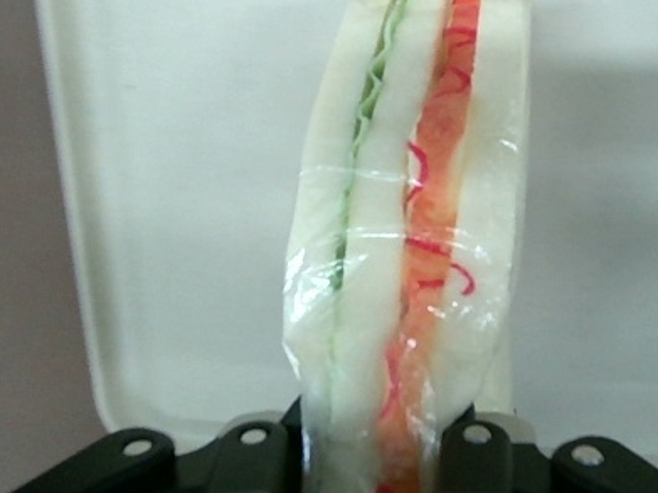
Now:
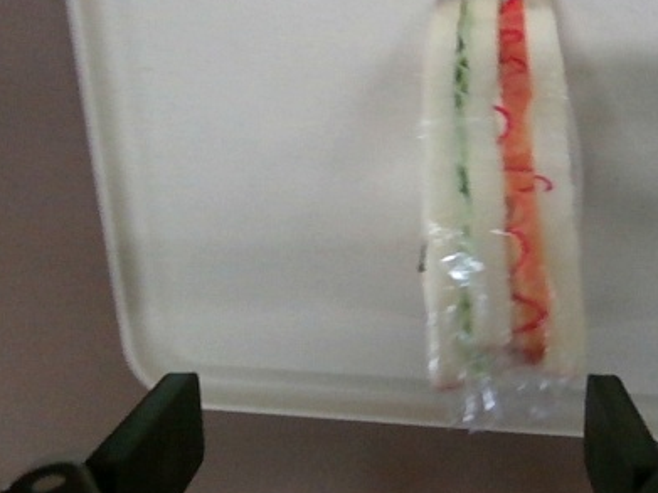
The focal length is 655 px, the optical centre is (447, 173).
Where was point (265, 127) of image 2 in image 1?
[263, 154]
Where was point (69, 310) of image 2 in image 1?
[32, 357]
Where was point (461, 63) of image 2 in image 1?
moved
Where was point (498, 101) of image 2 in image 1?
moved
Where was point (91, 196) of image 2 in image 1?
[61, 228]
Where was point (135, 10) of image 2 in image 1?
[117, 19]
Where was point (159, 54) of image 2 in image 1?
[143, 69]
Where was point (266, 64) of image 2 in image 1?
[267, 83]
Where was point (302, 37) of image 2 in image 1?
[309, 53]
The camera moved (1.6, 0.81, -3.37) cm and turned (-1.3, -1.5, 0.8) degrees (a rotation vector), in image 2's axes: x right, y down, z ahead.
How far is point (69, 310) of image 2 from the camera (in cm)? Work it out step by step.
In image 1: (32, 357)
Lens distortion: small
Corrected for the turn = (32, 357) rotated by (1.3, 1.5, -0.8) degrees = (61, 344)
Parallax in y = 344 − 310 = 34 px
Pixels from centre = 344 − 173 = 171 px
Depth = (focal length × move down − pixels from centre × move ahead) ÷ parallax = (655 × 0.81 − 171 × (-3.37)) ÷ 34 = (530.55 − (-576.27)) ÷ 34 = 1106.82 ÷ 34 = 32.6 cm
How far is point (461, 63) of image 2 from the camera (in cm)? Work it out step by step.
In image 1: it moved, so can't triangulate
Depth by eye ≈ 21.5 cm
